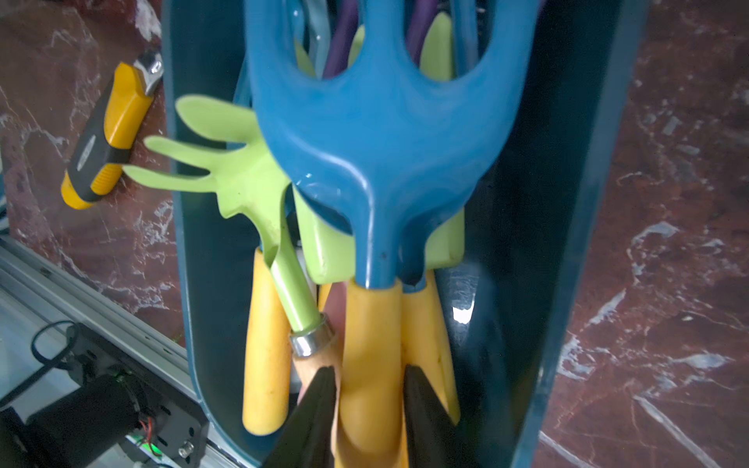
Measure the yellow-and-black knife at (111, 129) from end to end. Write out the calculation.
Real size ~ 14.3 cm
Endpoints: (79, 209), (143, 52)
Size in the image = sqrt((143 - 79)**2 + (209 - 52)**2) = 170 px
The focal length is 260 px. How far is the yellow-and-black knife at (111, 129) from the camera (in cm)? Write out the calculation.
Distance from the camera = focal length * real size / size in the image = 260 * 14.3 / 170 = 21.9 cm
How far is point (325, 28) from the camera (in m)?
0.11
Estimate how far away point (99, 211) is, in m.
0.26
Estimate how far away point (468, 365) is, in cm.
15.5
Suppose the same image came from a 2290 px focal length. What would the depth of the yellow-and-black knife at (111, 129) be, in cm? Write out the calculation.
Distance from the camera = focal length * real size / size in the image = 2290 * 14.3 / 170 = 192.6 cm
